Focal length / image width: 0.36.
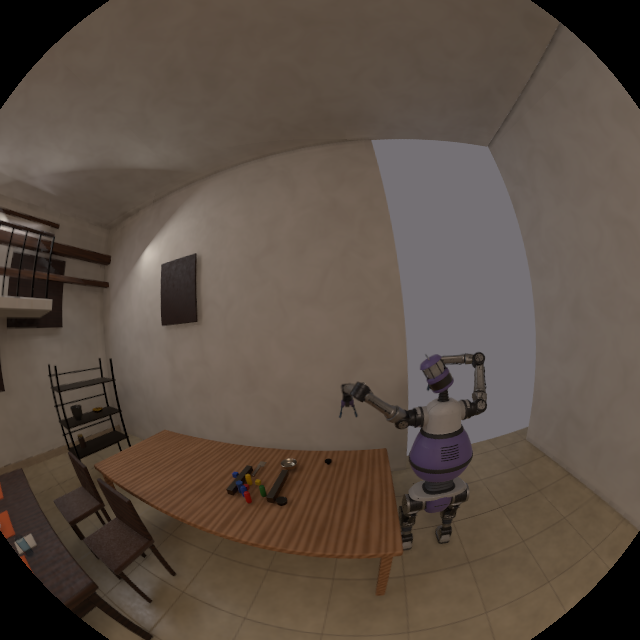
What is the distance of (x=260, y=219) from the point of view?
2.546 meters

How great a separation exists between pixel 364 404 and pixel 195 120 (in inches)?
145.52

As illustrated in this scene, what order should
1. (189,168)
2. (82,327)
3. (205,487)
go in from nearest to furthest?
(205,487), (189,168), (82,327)

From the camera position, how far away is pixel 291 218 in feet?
8.139

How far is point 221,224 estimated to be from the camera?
264.0 cm

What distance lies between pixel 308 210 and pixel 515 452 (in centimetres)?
395.2

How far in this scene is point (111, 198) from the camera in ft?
7.597

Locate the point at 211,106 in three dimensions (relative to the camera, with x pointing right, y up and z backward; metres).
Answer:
(-1.134, 2.232, -1.477)

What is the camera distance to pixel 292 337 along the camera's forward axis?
2464mm

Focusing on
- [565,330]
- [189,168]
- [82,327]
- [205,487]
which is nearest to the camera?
[205,487]

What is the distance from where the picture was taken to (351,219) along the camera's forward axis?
2367 millimetres

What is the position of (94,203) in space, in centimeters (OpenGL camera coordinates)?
(-383.6, 198.2, -219.8)

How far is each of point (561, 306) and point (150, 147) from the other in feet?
16.736

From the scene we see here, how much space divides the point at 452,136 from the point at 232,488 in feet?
14.452

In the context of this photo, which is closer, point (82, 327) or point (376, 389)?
point (376, 389)

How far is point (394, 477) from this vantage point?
2.125m

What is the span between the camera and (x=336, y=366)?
7.820 feet

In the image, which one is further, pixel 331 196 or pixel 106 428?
pixel 106 428

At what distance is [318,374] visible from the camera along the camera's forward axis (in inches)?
95.05

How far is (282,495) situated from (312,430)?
1.231m

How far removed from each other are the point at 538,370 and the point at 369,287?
244.9cm

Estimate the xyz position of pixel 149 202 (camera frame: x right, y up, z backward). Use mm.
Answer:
(-2963, 2042, -2872)

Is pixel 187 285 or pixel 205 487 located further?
pixel 187 285
